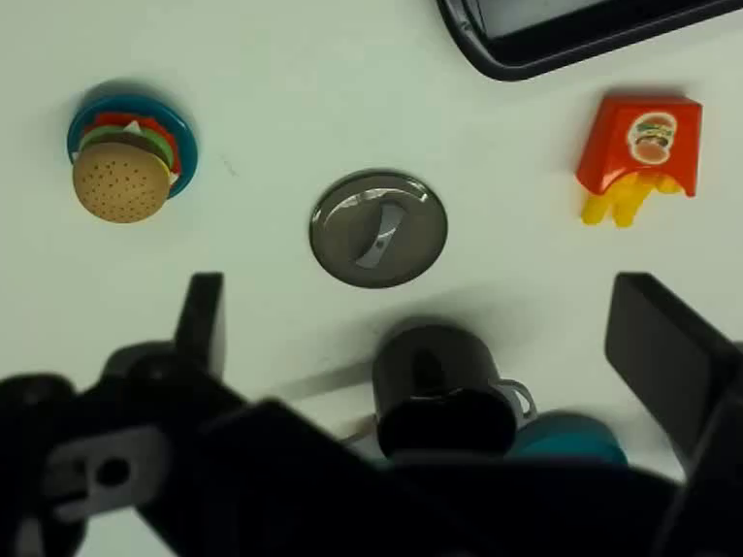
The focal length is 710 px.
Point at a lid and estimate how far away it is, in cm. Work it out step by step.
Position in the image: (380, 218)
Opposite edges: (309, 229), (446, 229)
Size in pixels = 446 - 309 = 137 px
Real size: about 11.2 cm
Distance from the camera = focal length * real size / size in pixels = 710 * 11.2 / 137 = 58.0 cm
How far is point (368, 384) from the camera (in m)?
0.685
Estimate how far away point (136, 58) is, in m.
0.517
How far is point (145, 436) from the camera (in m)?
0.112
